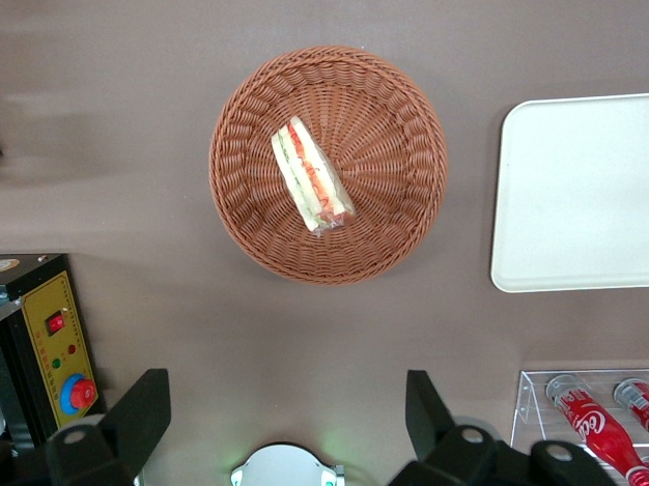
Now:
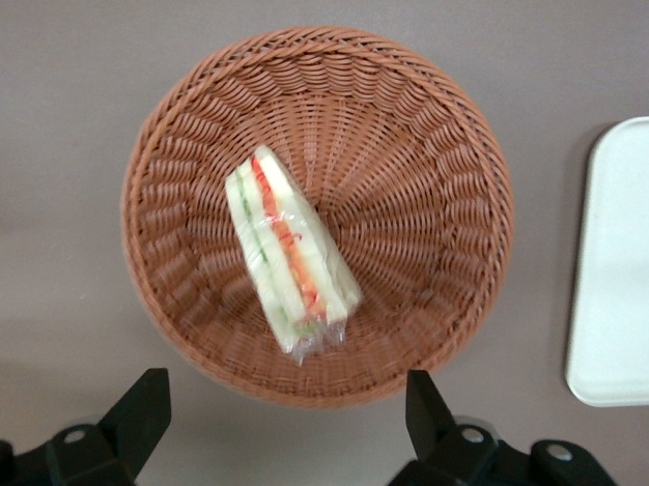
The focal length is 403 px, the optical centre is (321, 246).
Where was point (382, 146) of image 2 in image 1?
[368, 117]
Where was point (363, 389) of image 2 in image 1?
[355, 272]
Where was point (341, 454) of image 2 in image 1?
[341, 328]
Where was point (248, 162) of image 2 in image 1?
[285, 126]
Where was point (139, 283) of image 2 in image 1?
[218, 201]
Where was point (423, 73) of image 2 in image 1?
[392, 73]
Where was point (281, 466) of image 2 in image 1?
[300, 336]
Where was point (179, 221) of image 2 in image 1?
[240, 164]
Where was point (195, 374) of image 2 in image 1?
[245, 270]
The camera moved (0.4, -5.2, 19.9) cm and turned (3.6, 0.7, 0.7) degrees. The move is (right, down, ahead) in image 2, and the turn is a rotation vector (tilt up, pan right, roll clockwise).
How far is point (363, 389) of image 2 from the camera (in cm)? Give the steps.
Match in image 1: (355, 272)
Lens distortion: small
Corrected for the turn = (355, 272) rotated by (-3.6, -0.7, -0.7) degrees = (351, 297)
Shift in y = 297 - 389 = -92 px
Pixels from centre = 297 - 246 = 51 px
Depth = (focal length × move down - pixels from centre × move ahead) / shift = (403 × (-5.2) - 51 × 19.9) / (-92) = (-2095.6 - 1014.9) / (-92) = -3110.5 / (-92) = 33.8 cm
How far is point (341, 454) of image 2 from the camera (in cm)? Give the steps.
Match in image 1: (341, 328)
Lens distortion: small
Corrected for the turn = (341, 328) rotated by (-3.6, -0.7, -0.7) degrees = (337, 354)
Shift in y = 354 - 454 = -100 px
Pixels from centre = 354 - 246 = 108 px
Depth = (focal length × move down - pixels from centre × move ahead) / shift = (403 × (-5.2) - 108 × 19.9) / (-100) = (-2095.6 - 2149.2) / (-100) = -4244.8 / (-100) = 42.4 cm
